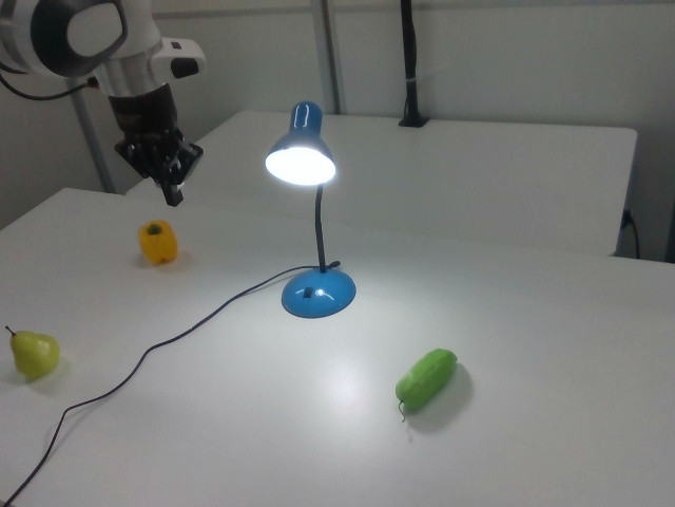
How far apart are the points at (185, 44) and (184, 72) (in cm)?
4.1
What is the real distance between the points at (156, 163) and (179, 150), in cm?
4.0
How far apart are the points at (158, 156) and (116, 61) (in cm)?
14.1
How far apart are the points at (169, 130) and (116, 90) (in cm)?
8.2
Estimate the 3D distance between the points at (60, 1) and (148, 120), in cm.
18.5
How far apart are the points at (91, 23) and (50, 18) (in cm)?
4.1
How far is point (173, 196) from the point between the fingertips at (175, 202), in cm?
1.9
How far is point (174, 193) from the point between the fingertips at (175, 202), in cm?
2.4
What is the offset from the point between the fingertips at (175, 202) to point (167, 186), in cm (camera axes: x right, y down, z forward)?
-0.3, -1.9, -3.2
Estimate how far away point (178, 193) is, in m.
0.884
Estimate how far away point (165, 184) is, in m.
0.868
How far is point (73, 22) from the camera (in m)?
0.628
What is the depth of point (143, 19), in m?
0.723
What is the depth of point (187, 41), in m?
0.795
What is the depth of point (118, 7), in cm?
67.8
